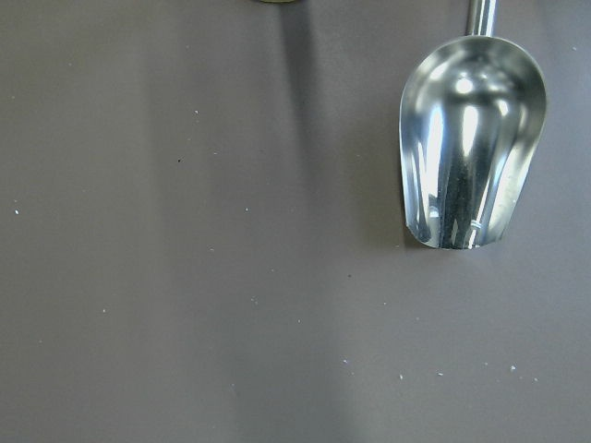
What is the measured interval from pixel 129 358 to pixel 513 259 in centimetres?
30.9

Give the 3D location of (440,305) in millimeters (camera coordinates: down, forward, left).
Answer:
(65, 321, -109)

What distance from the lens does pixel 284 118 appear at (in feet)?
1.137

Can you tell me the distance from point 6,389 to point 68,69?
0.278 meters

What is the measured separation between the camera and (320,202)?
33.8 cm

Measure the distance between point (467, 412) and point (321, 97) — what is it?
264 mm

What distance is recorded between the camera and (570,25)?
0.327m

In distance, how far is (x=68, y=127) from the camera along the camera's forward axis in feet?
1.206

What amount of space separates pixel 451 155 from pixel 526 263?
9.9cm

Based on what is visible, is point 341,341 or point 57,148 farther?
point 57,148

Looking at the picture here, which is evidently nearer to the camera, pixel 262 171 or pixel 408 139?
pixel 408 139

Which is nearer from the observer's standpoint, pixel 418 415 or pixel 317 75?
pixel 418 415

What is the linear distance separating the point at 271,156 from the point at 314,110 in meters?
0.051

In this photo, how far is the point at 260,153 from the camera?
0.346 m

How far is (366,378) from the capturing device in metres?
0.323

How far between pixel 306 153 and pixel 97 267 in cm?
19.6

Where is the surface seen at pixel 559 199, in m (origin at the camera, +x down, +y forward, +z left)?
(-0.015, 0.318, -0.196)

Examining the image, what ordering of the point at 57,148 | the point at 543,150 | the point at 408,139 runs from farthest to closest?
the point at 57,148
the point at 543,150
the point at 408,139

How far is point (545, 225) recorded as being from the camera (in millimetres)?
318

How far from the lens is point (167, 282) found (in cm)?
34.7

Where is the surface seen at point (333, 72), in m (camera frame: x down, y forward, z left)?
(-0.119, 0.345, -0.030)

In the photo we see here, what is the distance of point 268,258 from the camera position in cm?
33.9

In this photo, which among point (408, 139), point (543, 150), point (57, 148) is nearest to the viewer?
point (408, 139)
